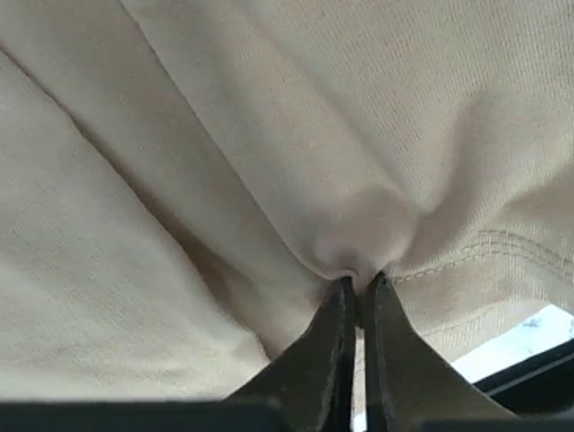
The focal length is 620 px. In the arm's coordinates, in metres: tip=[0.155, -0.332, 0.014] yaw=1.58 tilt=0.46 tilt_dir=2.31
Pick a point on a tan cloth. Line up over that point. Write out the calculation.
Tan cloth: at (179, 82)
Going straight down, the gripper lands at: (355, 286)
Offset right in the image ~ -0.032 m
Offset up in the image ~ 0.056 m
Image right, in the arm's axes = (cos(yaw), sin(yaw)) = (cos(1.58), sin(1.58)) = (-0.009, 1.000)
Image up, in the arm's axes = (-sin(yaw), cos(yaw)) = (-1.000, -0.009)
Move = offset right * image right + offset up * image up = -0.032 * (-0.009, 1.000) + 0.056 * (-1.000, -0.009) = (-0.056, -0.033) m
New position = tip + move = (0.155, -0.332) + (-0.056, -0.033) = (0.099, -0.365) m
Length of the move = sqrt((-0.056)**2 + (-0.033)**2) = 0.065 m
Lined up before moving (within 0.02 m)? 0.065 >= 0.02, so no
